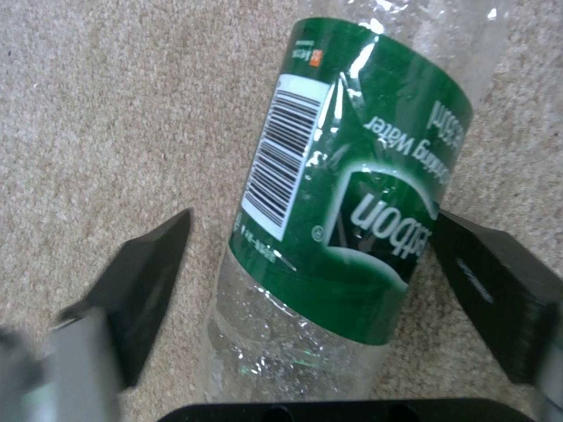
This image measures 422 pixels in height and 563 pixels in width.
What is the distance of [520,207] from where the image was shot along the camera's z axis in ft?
0.377

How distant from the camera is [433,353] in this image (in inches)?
4.70

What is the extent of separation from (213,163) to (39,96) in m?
0.125

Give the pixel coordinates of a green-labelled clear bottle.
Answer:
[346,193]

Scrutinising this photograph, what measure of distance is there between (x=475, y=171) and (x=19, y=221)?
0.250 m

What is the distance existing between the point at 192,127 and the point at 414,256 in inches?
4.76

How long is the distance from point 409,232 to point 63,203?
18.8 cm

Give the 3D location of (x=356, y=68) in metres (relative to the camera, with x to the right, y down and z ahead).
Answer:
(0.018, -0.025, 0.067)

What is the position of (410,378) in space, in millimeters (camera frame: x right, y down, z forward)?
(55, 54, 121)

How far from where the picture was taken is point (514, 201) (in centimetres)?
11.6

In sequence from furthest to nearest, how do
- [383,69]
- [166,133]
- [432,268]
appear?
[166,133]
[432,268]
[383,69]

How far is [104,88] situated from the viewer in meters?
0.167

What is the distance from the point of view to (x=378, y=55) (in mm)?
66

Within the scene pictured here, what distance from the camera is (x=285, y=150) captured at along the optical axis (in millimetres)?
75

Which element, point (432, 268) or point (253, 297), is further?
point (432, 268)

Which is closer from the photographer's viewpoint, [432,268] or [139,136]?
[432,268]

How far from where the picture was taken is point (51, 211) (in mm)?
168

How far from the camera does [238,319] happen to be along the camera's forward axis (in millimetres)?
81
